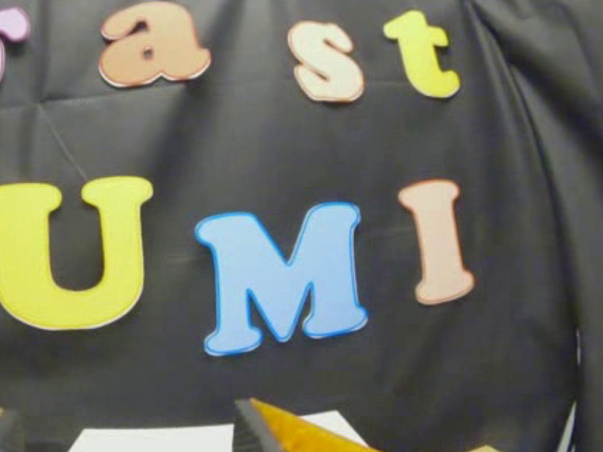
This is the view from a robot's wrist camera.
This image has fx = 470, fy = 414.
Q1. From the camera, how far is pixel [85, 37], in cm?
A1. That's 89.7 cm.

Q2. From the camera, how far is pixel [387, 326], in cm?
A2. That's 99.1 cm.

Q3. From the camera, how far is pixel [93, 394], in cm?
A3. That's 73.9 cm.

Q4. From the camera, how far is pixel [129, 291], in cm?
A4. That's 80.9 cm.

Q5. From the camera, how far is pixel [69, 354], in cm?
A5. That's 73.6 cm.

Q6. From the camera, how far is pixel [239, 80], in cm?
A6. That's 99.5 cm.

